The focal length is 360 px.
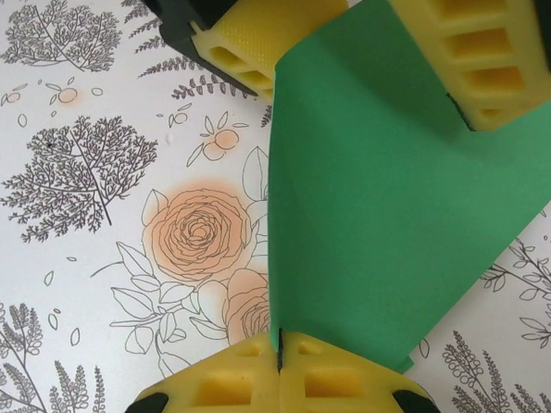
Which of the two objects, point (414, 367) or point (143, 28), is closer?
point (414, 367)

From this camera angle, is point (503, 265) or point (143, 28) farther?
point (143, 28)

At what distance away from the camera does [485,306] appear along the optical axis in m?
0.12

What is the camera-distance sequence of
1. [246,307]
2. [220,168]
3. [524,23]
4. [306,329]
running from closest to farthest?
1. [524,23]
2. [306,329]
3. [246,307]
4. [220,168]

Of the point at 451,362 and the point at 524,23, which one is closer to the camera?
the point at 524,23

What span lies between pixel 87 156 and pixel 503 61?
150 mm

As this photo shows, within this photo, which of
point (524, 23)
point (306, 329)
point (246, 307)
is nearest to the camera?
point (524, 23)

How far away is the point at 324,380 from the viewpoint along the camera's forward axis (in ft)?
0.23

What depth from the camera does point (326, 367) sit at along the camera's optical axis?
0.232 feet

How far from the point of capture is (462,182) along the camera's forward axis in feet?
0.39

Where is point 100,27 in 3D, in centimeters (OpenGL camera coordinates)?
(-9.4, 9.6, -19.3)

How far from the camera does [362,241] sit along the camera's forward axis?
109 millimetres

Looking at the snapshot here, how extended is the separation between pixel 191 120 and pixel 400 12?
115 millimetres

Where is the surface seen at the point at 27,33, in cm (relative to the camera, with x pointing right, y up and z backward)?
(-13.2, 9.2, -19.2)

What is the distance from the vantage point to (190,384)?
65 millimetres

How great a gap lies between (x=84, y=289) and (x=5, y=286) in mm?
29

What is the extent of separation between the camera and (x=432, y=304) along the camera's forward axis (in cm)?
11.1

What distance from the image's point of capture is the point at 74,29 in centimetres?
19.3

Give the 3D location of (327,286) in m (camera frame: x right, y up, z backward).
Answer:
(0.015, -0.023, -0.106)

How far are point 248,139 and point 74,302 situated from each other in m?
0.09

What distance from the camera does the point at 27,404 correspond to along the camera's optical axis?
11.0 cm

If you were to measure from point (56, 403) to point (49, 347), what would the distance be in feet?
0.06
